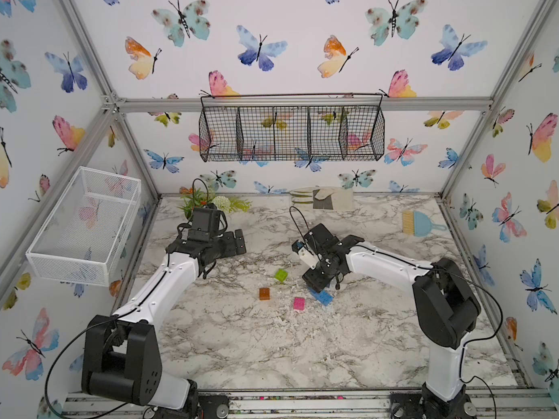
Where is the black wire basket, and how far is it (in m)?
(358, 133), 1.018 m
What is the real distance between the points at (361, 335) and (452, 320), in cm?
40.9
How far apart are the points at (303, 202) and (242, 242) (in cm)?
47.5
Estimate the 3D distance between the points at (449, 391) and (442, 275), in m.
0.256
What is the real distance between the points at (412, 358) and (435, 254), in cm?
38.3
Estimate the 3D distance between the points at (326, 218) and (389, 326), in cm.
44.5
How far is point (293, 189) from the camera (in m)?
1.258
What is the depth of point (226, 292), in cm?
96.7
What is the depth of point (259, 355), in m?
0.844
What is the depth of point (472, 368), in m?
0.823
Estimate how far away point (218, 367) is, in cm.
82.6
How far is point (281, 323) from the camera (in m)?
0.903
